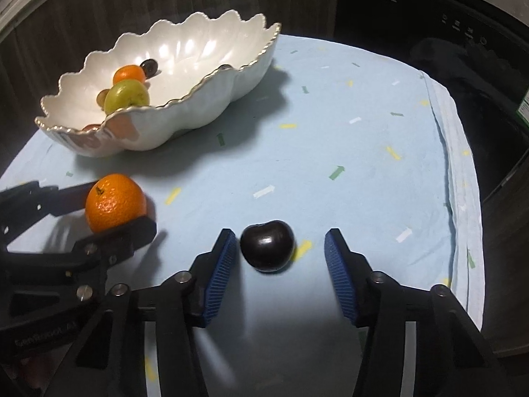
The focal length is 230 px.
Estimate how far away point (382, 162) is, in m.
0.164
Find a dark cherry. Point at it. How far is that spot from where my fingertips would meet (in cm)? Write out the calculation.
Where the fingertips would meet: pixel (280, 235), depth ~ 12.9 cm
Dark cherry: pixel (267, 244), depth ~ 10.4 cm
Forward = object depth - fingertip depth = 10.4 - 12.9 = -2.5 cm
Right of the fingertips ~ -0.6 cm
Down from the fingertips ~ -0.2 cm
Total distance = sqrt(forward**2 + right**2 + down**2) = sqrt((-2.5)**2 + (-0.6)**2 + (-0.2)**2) = 2.6 cm
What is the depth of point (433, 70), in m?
0.311
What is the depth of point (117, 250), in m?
0.085
